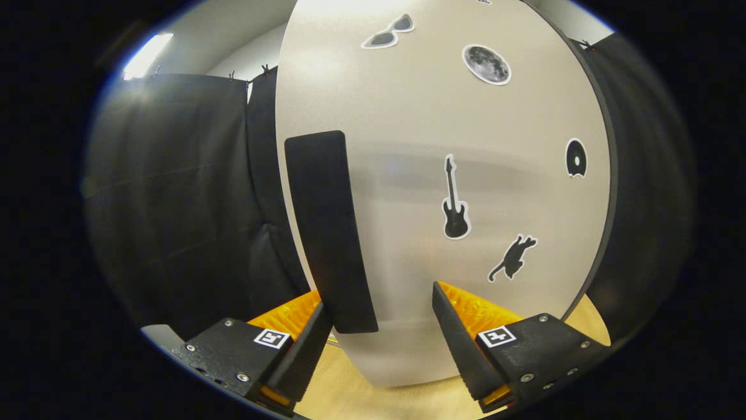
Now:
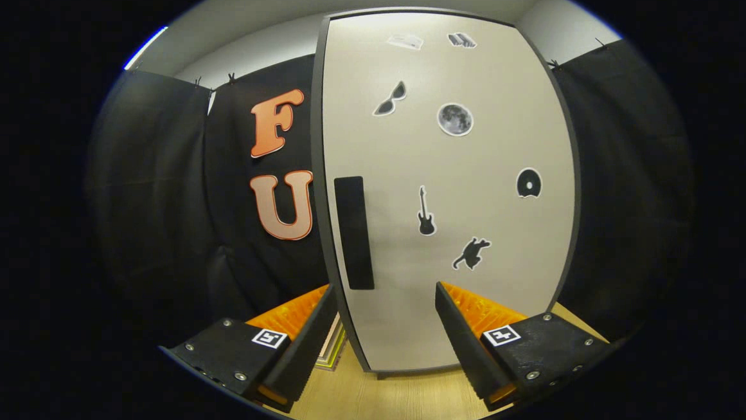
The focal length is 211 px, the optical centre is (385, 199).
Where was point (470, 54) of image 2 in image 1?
[488, 9]
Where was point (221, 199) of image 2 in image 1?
[266, 183]
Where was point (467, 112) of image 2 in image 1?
[500, 58]
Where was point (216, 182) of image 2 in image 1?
[260, 167]
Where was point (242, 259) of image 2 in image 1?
[287, 241]
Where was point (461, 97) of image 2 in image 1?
[489, 43]
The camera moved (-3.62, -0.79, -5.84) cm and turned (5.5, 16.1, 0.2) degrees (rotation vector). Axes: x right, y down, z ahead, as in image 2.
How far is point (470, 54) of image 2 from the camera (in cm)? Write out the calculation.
Match in image 1: (488, 9)
Lens distortion: too large to triangulate
Depth ≈ 20.5 cm
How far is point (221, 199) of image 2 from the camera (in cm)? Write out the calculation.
Match in image 1: (266, 183)
Lens distortion: too large to triangulate
Depth ≈ 78.6 cm
